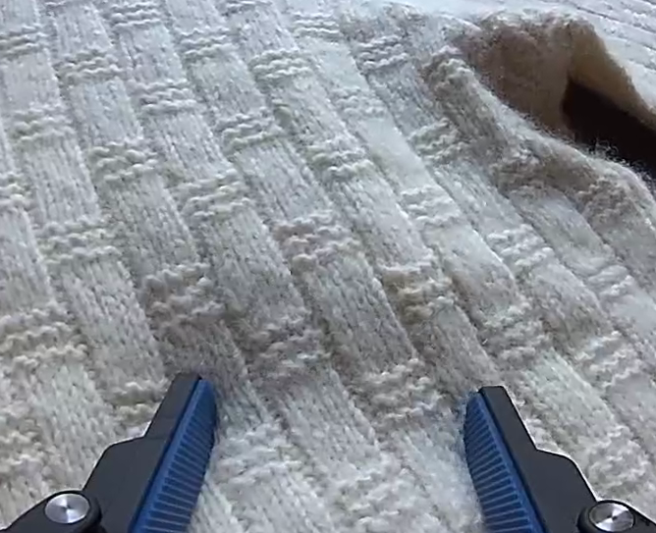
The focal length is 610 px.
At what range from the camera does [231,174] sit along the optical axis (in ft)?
0.463

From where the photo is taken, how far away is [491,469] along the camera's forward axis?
100mm

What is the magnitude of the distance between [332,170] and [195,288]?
4.5 cm

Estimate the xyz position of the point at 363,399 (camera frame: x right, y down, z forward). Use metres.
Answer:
(0.007, 0.027, 0.120)

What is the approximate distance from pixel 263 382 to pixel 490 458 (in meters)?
0.047

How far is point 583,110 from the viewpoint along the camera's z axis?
190 millimetres

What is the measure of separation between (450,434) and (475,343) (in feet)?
0.072

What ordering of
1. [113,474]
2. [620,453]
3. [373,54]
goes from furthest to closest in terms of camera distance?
[373,54]
[620,453]
[113,474]

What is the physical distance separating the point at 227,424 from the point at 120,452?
0.026 m

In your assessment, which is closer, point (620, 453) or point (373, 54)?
point (620, 453)

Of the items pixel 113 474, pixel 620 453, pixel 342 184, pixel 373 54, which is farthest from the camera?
pixel 373 54

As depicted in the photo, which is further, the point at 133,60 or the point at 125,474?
the point at 133,60

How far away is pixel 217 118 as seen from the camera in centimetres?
15.1

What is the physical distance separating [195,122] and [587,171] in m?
0.109

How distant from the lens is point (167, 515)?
86mm

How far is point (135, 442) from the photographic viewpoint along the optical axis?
9.4 cm

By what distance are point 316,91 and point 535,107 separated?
69mm

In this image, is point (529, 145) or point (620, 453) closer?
point (620, 453)

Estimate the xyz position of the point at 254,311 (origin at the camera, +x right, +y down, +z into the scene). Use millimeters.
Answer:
(-15, 9, 125)

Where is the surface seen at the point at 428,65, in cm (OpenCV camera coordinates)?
(3.0, -5.9, 17.1)

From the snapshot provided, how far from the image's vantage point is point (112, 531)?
74 millimetres

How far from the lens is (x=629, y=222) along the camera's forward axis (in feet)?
0.507

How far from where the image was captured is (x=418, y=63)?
0.172 meters
